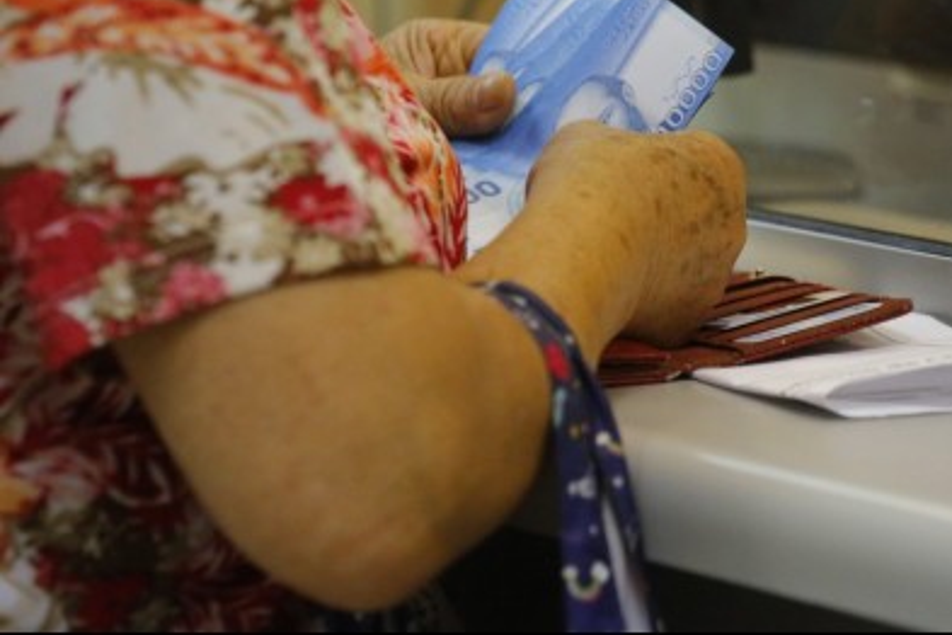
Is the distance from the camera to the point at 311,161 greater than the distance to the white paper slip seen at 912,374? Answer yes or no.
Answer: No.
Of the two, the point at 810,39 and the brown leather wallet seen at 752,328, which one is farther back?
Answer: The point at 810,39.
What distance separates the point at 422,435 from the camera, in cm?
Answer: 96.8 cm.
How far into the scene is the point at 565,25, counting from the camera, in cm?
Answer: 134.0 cm.
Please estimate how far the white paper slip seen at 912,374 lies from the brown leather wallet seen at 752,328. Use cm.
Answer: 8.8 cm.
